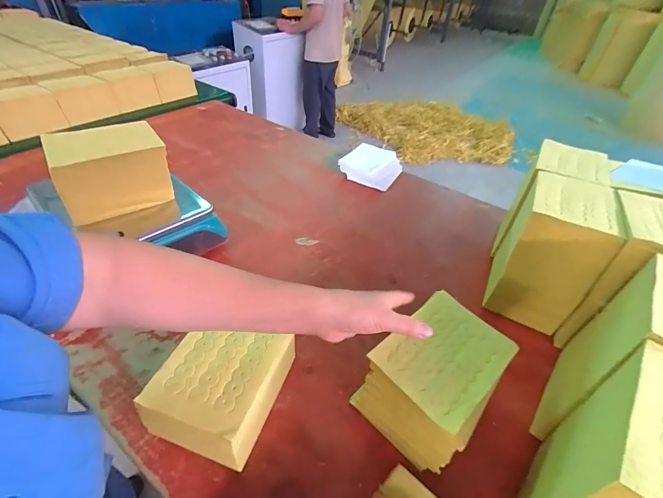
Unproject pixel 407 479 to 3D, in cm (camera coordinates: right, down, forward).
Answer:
(8.6, 26.0, 37.1)

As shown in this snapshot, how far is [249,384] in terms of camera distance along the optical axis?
36.8 centimetres

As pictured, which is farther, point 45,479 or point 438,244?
point 438,244

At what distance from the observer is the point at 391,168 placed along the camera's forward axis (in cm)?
94.5

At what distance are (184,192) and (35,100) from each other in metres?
0.670

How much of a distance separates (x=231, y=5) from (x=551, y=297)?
2724 millimetres

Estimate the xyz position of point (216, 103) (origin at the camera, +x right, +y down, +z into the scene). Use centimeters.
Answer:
(-42.9, -54.2, 122.3)

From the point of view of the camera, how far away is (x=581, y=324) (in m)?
0.511

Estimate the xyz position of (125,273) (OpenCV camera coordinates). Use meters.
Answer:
(-0.188, 0.022, 0.299)

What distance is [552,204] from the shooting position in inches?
19.73

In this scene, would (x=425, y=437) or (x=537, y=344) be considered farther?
(x=537, y=344)

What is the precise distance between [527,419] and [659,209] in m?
0.367

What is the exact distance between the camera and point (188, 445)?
1.294 feet

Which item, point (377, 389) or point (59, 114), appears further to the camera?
point (59, 114)

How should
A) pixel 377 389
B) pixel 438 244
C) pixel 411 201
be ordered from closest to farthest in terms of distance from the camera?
pixel 377 389 < pixel 438 244 < pixel 411 201

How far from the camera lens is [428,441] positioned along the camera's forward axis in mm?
352

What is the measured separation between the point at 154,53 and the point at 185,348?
4.099 ft

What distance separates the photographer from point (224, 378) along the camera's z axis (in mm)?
374

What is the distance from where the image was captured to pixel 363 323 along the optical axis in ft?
1.166

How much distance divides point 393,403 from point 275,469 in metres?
0.168

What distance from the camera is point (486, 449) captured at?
0.434 m

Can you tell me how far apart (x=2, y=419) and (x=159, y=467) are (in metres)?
0.250

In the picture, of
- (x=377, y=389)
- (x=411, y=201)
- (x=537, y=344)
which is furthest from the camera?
(x=411, y=201)
